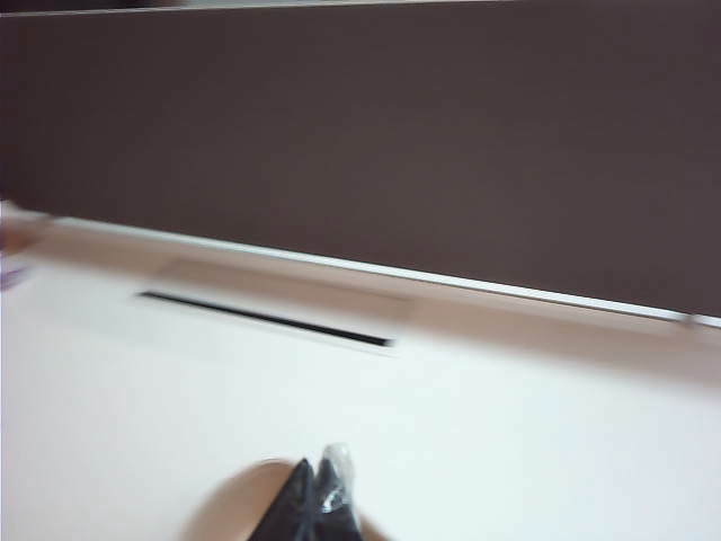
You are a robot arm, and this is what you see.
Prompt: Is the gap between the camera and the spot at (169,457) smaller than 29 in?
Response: yes

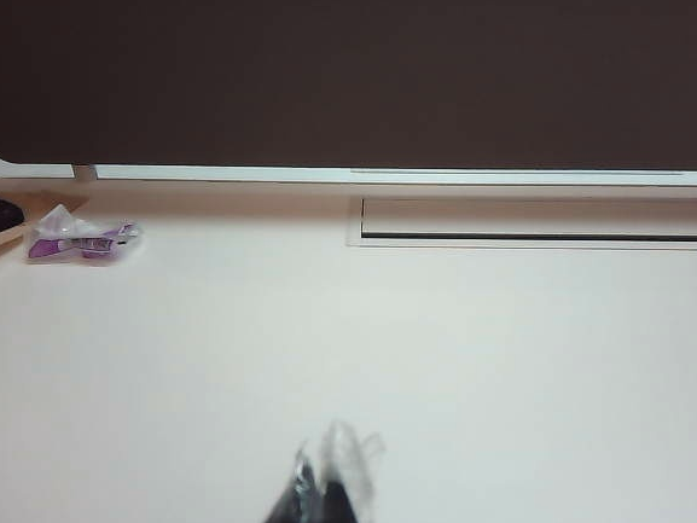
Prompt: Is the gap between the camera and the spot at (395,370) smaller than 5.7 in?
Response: no

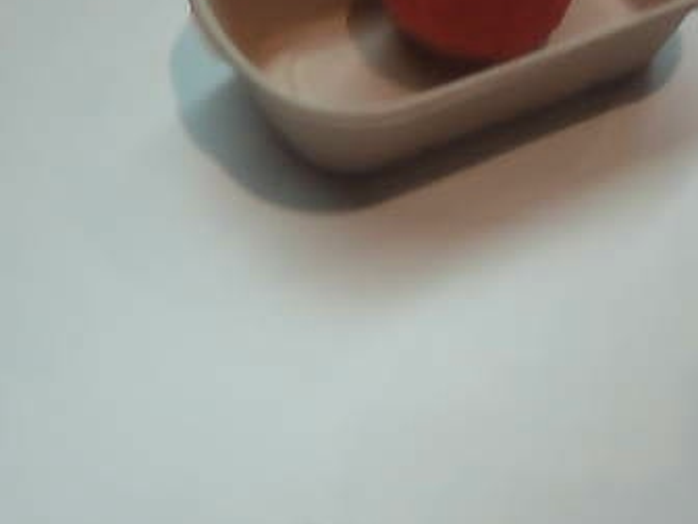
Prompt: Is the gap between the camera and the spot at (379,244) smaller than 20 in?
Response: yes

